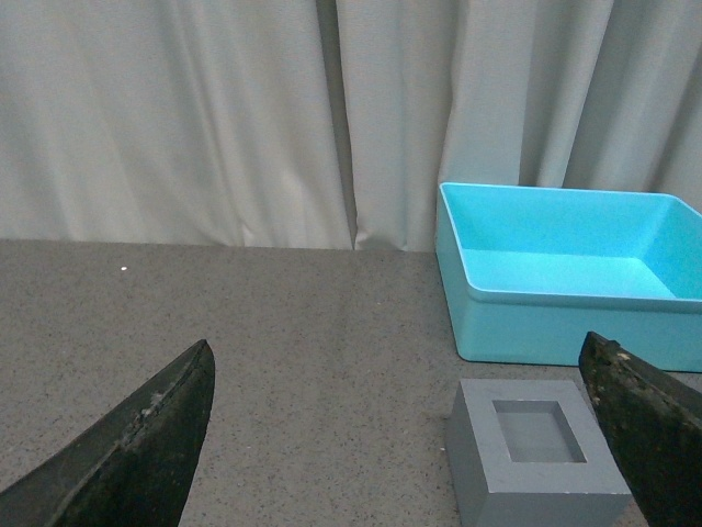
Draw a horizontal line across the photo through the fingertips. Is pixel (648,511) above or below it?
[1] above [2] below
2
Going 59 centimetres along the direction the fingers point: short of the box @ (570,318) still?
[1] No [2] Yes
1
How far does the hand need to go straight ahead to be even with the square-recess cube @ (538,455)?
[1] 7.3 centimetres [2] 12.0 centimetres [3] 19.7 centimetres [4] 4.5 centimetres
2
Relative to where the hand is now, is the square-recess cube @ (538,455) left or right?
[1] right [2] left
1
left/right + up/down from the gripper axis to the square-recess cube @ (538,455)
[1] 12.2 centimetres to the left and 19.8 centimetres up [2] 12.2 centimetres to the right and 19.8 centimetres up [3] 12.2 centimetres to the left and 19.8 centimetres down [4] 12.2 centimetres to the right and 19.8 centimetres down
4
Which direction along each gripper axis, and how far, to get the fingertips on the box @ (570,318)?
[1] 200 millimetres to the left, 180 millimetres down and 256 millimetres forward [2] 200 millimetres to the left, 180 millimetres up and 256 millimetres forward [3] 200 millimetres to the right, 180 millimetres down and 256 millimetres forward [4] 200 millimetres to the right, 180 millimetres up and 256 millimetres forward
3
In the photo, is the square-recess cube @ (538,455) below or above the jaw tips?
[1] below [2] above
1
